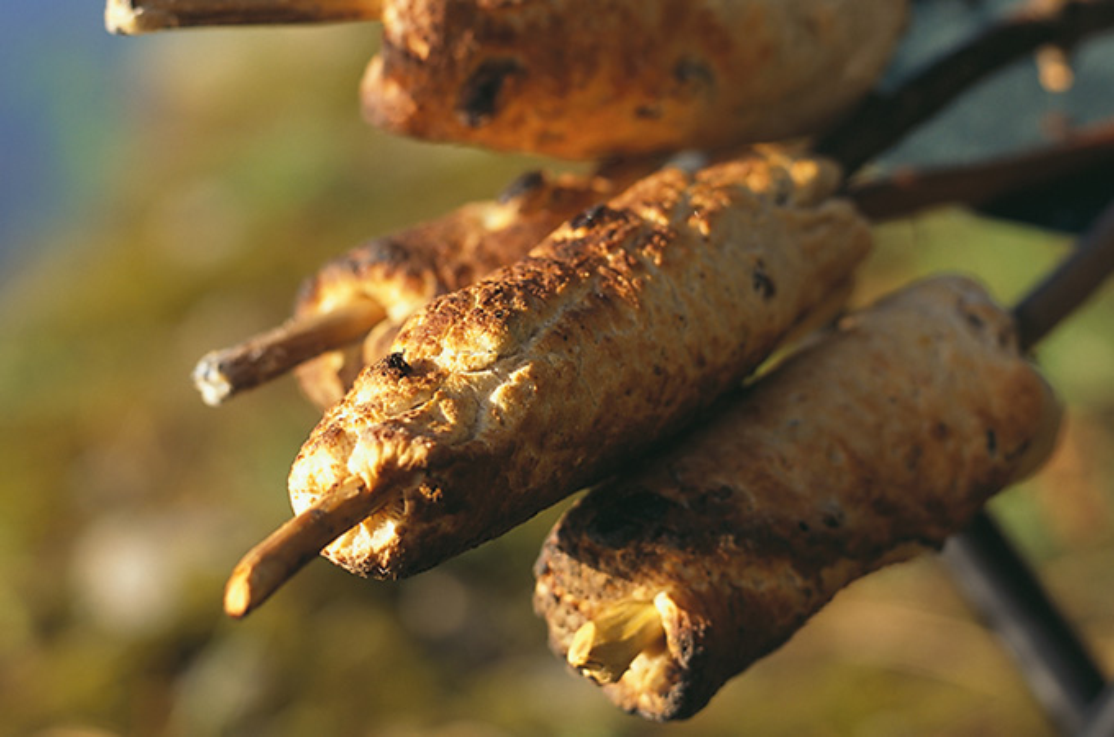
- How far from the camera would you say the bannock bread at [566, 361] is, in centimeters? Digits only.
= 38.1
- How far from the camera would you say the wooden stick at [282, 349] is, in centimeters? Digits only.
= 42.5
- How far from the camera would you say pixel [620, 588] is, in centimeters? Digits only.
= 40.3
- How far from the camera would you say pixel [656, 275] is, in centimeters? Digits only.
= 40.6
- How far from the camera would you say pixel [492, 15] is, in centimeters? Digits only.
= 44.3
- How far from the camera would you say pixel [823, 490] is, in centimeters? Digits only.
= 42.7
